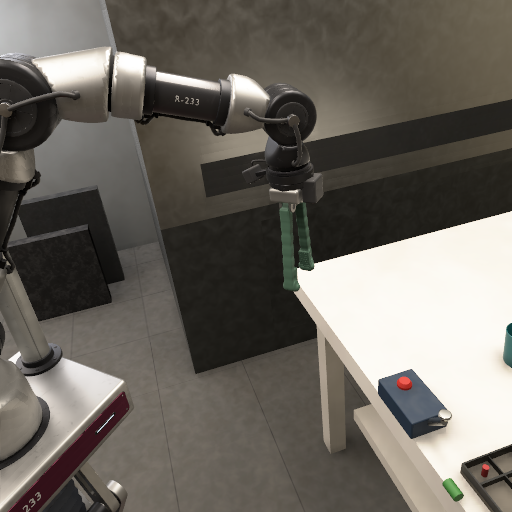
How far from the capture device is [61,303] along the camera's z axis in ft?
9.898

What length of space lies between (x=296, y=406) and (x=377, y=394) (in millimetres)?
1131

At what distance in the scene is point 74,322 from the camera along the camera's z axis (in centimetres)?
297.6

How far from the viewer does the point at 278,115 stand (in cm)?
60.9

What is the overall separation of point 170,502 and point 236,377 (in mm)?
692

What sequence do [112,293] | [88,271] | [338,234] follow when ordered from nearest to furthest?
[338,234] → [88,271] → [112,293]

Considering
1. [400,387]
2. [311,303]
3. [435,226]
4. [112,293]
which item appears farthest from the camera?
[112,293]

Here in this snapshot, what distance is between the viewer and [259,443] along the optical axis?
204.2cm

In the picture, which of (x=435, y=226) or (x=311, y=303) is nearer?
(x=311, y=303)

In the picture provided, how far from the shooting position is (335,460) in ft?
6.331

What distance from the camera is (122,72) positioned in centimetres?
55.3

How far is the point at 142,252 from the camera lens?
3.683 m

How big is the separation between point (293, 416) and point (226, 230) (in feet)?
2.957

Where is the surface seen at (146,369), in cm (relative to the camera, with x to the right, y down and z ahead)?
(-58.9, 61.0, 252.7)

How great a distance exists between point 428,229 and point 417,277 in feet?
3.474

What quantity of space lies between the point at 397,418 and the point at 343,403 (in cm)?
82.4

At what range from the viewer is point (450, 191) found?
2.400 meters

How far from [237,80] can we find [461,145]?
6.572ft

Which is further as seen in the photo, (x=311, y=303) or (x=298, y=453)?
(x=298, y=453)

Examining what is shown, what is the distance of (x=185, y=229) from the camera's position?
2060 mm

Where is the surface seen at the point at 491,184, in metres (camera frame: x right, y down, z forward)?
(1.232, -0.374, 2.459)

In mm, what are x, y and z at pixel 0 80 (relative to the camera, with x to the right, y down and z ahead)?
(-280, -193, 516)

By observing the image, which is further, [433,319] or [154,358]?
[154,358]
